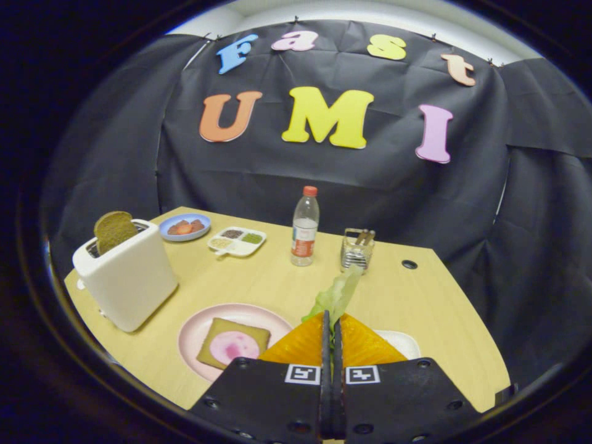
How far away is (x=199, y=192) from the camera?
93.1 cm

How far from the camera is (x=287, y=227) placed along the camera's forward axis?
2.592 ft

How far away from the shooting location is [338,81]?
25.30 inches

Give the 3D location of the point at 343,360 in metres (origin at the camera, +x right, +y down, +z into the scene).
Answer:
(0.018, 0.077, 0.071)

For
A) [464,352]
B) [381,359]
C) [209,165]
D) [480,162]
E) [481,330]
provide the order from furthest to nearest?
[209,165] > [480,162] > [481,330] > [464,352] > [381,359]

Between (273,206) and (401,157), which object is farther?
(273,206)

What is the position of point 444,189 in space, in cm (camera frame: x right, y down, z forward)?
(64.1, -17.7, 68.7)

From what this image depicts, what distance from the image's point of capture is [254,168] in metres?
0.854

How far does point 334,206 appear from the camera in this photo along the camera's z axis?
2.772ft

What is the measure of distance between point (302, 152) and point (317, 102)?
10.85 inches

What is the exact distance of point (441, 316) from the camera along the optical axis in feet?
1.032

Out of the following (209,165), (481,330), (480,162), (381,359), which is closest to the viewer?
(381,359)

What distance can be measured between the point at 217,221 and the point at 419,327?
78.4 centimetres

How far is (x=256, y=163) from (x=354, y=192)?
1.496 ft

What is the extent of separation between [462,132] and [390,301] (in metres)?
0.870

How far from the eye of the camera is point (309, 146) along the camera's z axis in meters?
0.787

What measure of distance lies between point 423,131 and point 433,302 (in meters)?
0.760

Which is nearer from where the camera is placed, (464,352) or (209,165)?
(464,352)

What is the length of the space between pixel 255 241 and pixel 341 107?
0.694m

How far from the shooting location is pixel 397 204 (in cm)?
78.2

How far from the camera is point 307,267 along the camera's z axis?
1.758 ft

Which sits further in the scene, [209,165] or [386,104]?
[209,165]

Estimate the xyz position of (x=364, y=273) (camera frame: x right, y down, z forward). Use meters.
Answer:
(0.186, 0.166, 0.512)
